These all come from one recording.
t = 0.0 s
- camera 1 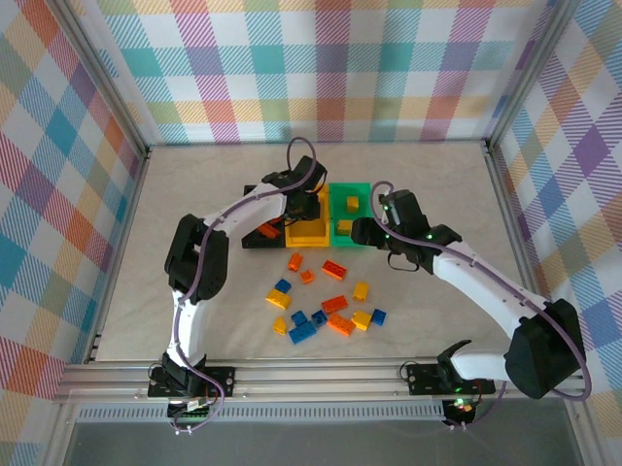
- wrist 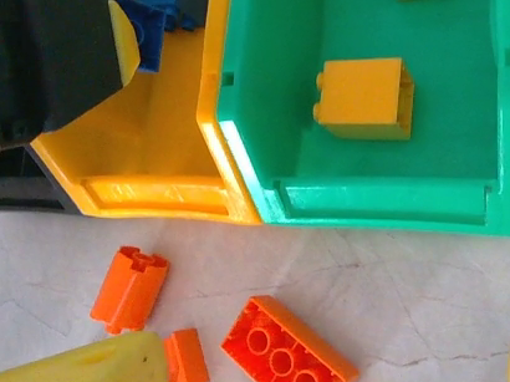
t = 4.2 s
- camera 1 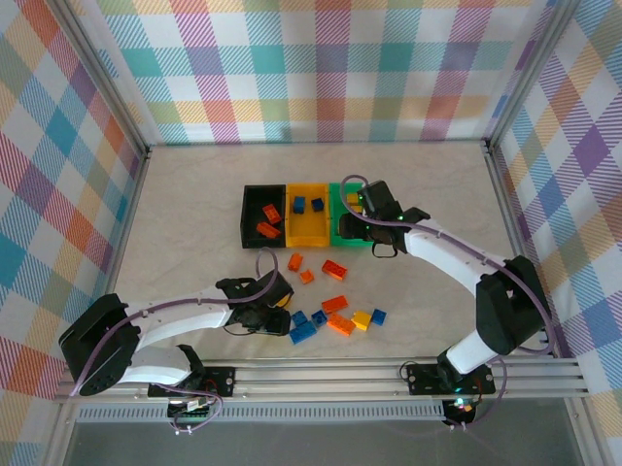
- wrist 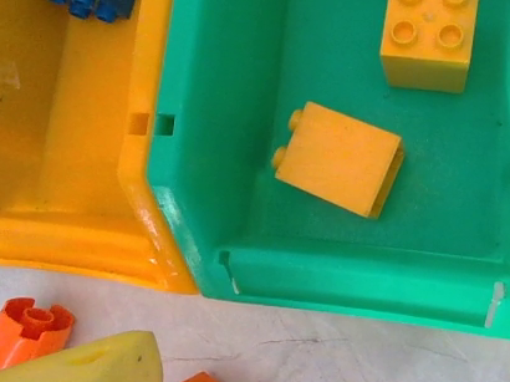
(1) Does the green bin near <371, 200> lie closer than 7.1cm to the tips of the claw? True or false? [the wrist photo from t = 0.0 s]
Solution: False.
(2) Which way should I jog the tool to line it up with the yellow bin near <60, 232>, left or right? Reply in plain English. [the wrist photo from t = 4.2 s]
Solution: Left for the yellow bin near <60, 232>.
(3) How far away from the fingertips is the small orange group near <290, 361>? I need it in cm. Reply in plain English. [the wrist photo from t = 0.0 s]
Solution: 16.2cm away.
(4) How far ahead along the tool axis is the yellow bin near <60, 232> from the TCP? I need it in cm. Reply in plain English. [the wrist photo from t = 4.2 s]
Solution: 9.1cm along the approach axis.
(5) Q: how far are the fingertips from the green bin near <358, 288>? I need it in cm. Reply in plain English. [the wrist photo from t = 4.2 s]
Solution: Estimated at 7.5cm.
